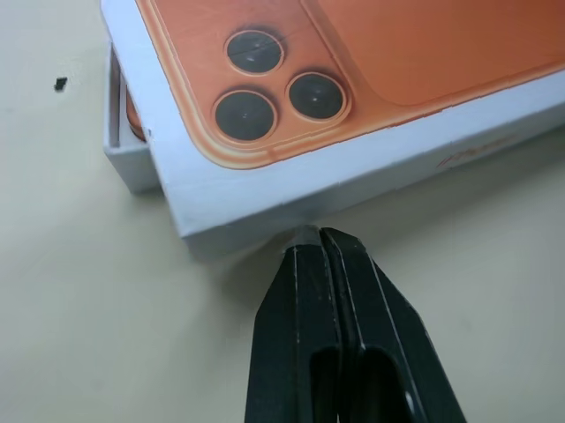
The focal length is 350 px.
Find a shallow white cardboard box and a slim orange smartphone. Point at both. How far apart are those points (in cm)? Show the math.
Shallow white cardboard box: at (224, 209), depth ≈ 7.5 cm
Slim orange smartphone: at (277, 79), depth ≈ 9.3 cm
Offset across the image ≈ 3.7 cm
Depth offset = 9.3 − 7.5 = 1.8 cm
Total distance = √(offset across the image² + depth offset²) = √(3.7² + 1.8²) = 4.1 cm
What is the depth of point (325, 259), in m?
0.074
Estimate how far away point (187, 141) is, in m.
0.083
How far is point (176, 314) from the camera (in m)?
0.108
